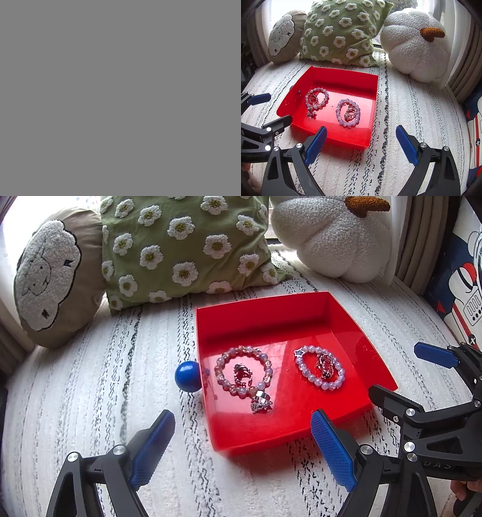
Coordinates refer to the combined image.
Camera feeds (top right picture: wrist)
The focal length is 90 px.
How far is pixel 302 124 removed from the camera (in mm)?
185

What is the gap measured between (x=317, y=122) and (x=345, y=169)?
0.403 ft

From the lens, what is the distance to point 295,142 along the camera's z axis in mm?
157

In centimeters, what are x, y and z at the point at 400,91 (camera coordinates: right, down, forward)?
(12.6, -2.7, 27.7)

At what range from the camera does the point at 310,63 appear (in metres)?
0.350

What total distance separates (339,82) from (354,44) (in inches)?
5.97

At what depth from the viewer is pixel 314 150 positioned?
72mm

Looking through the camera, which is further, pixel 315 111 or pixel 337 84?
pixel 337 84

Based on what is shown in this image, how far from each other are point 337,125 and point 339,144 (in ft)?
0.151

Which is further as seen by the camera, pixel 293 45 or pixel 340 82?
pixel 293 45

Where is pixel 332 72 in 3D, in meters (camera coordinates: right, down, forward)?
(-0.080, -0.079, 0.244)

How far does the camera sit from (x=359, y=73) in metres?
0.234

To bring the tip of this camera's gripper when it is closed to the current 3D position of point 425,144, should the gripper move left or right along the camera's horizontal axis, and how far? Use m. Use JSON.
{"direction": "right", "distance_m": 0.060}

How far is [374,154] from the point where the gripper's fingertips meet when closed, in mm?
85

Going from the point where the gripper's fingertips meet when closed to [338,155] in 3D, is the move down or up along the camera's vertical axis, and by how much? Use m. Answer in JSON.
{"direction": "down", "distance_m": 0.074}

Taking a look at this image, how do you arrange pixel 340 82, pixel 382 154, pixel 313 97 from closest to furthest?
pixel 382 154, pixel 313 97, pixel 340 82

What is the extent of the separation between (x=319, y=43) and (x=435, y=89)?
0.523m

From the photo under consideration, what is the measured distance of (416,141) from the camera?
0.241 feet

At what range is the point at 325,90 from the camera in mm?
247

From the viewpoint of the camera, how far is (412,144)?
0.231ft

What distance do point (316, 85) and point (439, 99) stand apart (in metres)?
0.459

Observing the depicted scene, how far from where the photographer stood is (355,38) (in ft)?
0.903

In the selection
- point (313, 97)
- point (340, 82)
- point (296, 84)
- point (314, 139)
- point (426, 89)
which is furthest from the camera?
point (426, 89)

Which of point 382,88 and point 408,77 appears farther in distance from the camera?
point 408,77

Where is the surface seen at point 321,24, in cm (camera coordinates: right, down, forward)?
(-16.0, -30.3, 25.6)

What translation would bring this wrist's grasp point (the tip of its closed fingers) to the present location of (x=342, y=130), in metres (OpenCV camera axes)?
(-0.040, 0.029, 0.060)

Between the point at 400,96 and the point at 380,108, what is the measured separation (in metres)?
0.086
